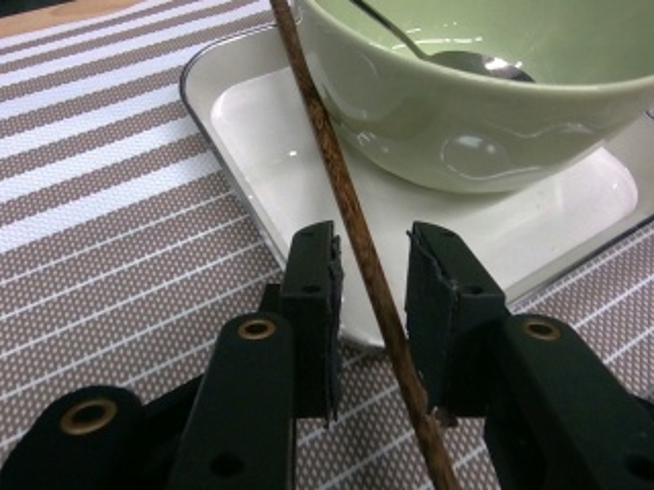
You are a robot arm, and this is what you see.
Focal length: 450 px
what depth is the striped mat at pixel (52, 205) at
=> 160 millimetres
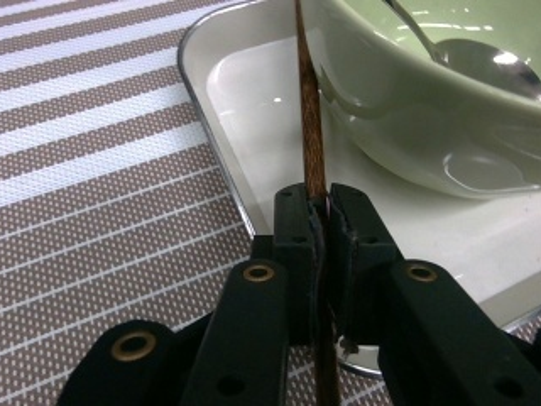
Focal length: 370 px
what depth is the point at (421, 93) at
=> 74 millimetres
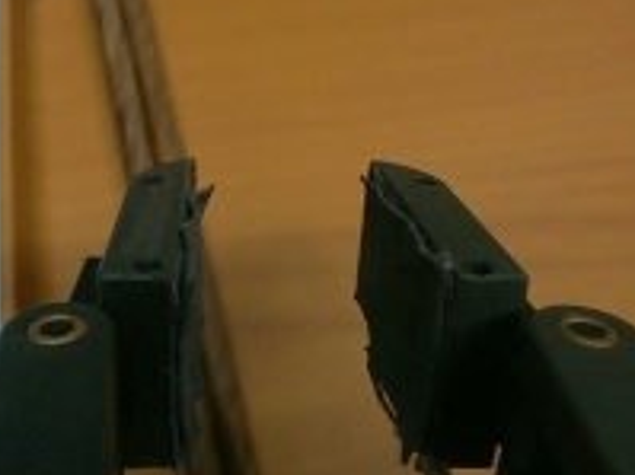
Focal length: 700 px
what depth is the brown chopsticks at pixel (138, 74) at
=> 169 millimetres
